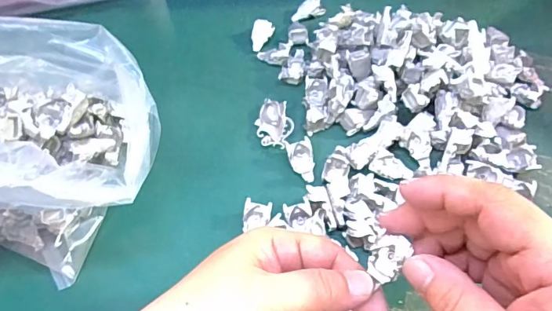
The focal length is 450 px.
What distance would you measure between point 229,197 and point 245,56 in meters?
0.142

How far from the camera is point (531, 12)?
0.409 meters

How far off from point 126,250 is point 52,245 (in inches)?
1.94

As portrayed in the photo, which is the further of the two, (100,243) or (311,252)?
(100,243)

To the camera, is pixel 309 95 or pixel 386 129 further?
pixel 309 95

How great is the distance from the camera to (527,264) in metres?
0.167

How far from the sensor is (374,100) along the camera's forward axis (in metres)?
0.346

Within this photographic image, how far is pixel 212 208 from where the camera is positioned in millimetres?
320

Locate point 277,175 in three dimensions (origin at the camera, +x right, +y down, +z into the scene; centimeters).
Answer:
(0.1, 1.5, 33.0)

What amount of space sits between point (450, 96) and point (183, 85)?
0.706 feet

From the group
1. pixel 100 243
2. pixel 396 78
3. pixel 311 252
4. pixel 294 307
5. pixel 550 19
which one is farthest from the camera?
pixel 550 19

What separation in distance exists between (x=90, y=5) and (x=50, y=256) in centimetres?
26.4

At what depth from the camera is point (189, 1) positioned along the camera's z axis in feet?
1.492

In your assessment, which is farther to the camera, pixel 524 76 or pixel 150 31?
pixel 150 31

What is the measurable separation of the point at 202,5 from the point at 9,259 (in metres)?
0.285

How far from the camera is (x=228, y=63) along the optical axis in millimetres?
401

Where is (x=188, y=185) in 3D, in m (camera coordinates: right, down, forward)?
(-0.064, 0.022, 0.330)

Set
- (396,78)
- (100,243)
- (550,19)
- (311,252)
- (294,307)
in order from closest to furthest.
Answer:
1. (294,307)
2. (311,252)
3. (100,243)
4. (396,78)
5. (550,19)

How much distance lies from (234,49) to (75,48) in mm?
153

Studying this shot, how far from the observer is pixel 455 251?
8.55 inches

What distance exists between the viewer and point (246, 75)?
0.391 meters

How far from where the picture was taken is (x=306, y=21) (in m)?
0.424

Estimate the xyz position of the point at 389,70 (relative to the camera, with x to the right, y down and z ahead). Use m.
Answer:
(0.087, -0.065, 0.346)
